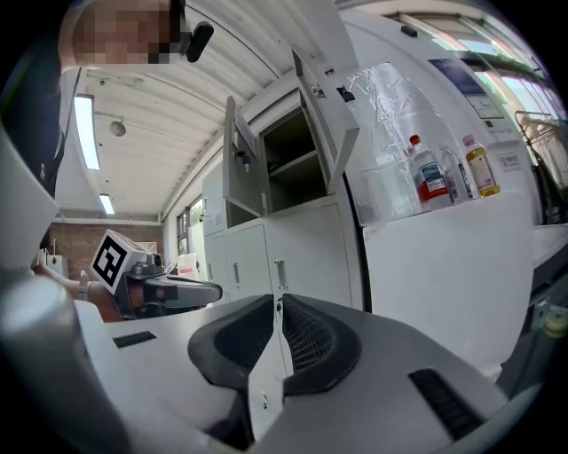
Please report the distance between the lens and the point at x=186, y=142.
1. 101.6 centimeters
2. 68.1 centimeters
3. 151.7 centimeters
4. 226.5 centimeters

3.

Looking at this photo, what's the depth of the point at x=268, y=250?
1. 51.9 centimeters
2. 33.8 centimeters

1.

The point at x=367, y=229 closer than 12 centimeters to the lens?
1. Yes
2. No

2.

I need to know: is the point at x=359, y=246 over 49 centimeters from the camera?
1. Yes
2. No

2.

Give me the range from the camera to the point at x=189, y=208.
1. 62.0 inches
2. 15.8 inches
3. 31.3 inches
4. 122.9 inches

4.

